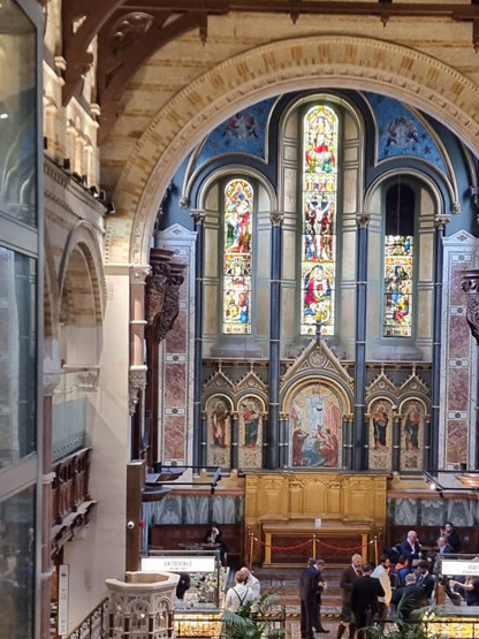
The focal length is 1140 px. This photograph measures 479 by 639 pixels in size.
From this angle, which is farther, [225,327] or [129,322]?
[225,327]

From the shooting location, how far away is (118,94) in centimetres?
1699

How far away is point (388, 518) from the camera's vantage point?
2327 centimetres

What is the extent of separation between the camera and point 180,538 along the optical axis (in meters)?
23.5

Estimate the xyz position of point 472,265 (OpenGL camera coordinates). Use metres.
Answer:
(5.40, 1.25, -26.11)

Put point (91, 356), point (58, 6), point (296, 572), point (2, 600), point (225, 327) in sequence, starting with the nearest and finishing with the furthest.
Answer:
point (2, 600)
point (58, 6)
point (91, 356)
point (296, 572)
point (225, 327)

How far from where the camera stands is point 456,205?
26.4 metres

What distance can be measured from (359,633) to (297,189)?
12838mm

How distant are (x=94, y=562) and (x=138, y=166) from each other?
600 centimetres

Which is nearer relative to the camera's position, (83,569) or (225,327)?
(83,569)

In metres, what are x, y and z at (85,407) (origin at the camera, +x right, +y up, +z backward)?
(-2.21, -1.29, -16.82)

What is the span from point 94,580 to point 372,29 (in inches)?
366

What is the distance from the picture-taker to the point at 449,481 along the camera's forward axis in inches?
949

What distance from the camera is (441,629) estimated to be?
16.6 metres

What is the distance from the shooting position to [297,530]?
2299 centimetres

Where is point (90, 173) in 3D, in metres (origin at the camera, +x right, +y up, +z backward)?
(-2.06, 2.03, -16.47)

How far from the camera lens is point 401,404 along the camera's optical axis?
2653 centimetres

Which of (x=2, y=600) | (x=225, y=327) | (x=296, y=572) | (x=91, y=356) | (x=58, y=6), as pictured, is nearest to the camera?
(x=2, y=600)

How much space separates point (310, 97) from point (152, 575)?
44.7 feet

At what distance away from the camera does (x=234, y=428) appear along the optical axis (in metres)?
26.6

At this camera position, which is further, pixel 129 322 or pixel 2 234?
pixel 129 322

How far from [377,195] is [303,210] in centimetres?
177

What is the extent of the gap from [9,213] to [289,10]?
12.6 metres
